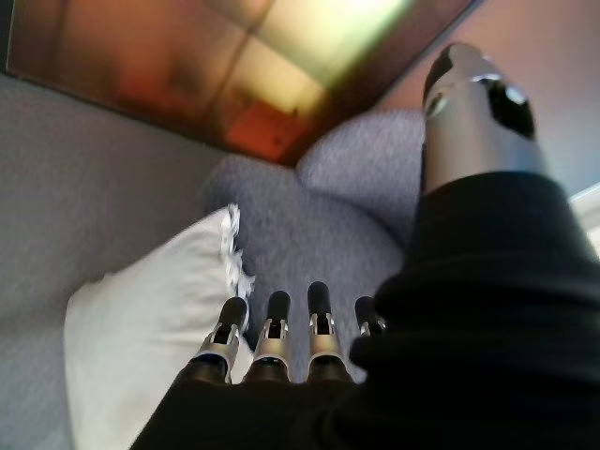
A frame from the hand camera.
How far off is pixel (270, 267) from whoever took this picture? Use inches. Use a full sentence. Pixel (270, 267) appears at a camera distance of 19.1in.
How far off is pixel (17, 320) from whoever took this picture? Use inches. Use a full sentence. Pixel (17, 320) appears at a camera distance of 21.3in.
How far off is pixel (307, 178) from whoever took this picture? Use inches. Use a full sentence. Pixel (307, 178) appears at a camera distance of 27.2in.
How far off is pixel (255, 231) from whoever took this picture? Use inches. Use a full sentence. Pixel (255, 231) appears at a camera distance of 20.1in.
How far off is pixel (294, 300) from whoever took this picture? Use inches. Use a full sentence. Pixel (294, 300) appears at a camera distance of 18.5in.
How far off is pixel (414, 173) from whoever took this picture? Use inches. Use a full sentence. Pixel (414, 173) appears at a camera distance of 30.0in.
